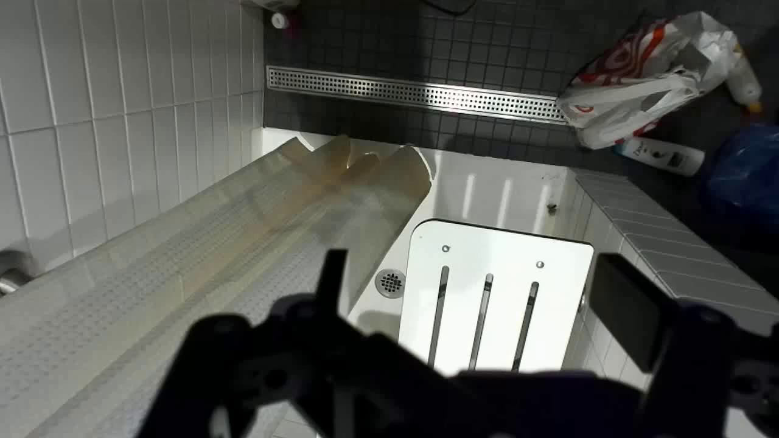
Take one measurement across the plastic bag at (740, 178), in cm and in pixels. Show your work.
Physical span: about 22.8 cm
Endpoints: (740, 131), (740, 221)
Apparent span = 221 - 131 = 90 px
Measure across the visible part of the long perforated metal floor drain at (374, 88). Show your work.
Physical span: about 84.6 cm
Endpoints: (267, 76), (559, 111)
Apparent span = sqrt((559 - 267)^2 + (111 - 76)^2) = 294 px
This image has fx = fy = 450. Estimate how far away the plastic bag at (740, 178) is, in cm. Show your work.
Distance from the camera = focal length * physical span / apparent span = 450 * 22.8 / 90 = 114.0 cm
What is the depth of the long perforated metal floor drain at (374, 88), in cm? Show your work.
Distance from the camera = focal length * physical span / apparent span = 450 * 84.6 / 294 = 129.5 cm
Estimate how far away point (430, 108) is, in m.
1.27
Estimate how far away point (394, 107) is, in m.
1.29
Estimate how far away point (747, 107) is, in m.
1.09
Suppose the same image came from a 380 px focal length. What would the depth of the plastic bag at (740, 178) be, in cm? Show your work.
Distance from the camera = focal length * physical span / apparent span = 380 * 22.8 / 90 = 96.3 cm
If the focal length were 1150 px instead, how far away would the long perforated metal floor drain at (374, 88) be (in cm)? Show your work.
Distance from the camera = focal length * physical span / apparent span = 1150 * 84.6 / 294 = 330.9 cm
